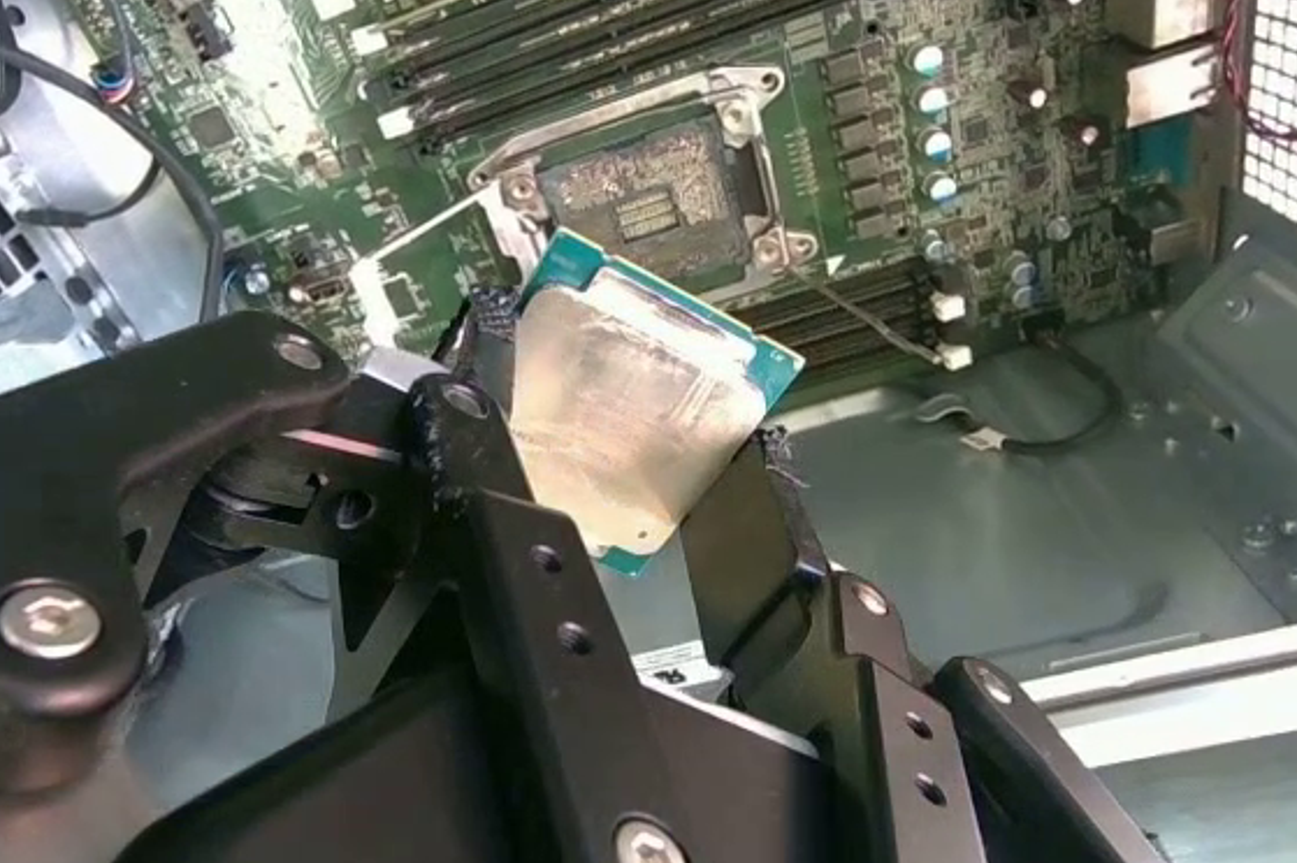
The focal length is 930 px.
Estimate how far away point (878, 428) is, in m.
0.33
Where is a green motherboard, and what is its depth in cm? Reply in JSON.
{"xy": [894, 110], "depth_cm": 28.1}
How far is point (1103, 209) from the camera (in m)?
0.30
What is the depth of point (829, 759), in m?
0.09
